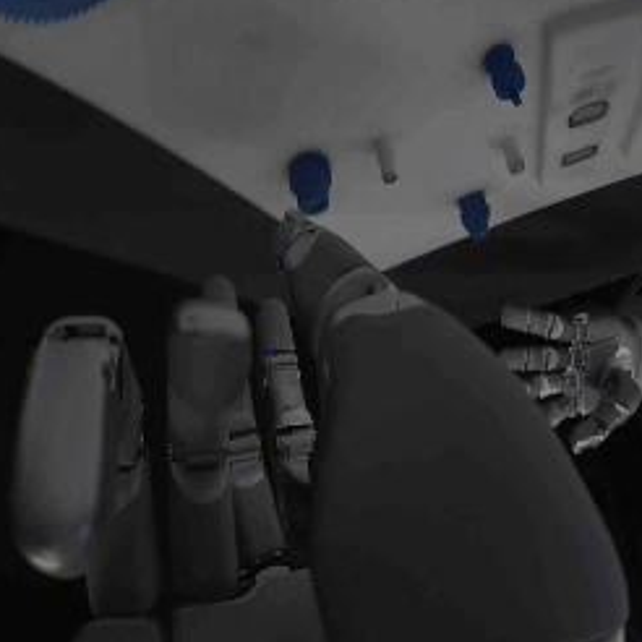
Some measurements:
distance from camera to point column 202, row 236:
23.0cm
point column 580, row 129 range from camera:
15.8cm
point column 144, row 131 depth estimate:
14.0cm
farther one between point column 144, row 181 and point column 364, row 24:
point column 144, row 181
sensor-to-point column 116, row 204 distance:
18.0cm
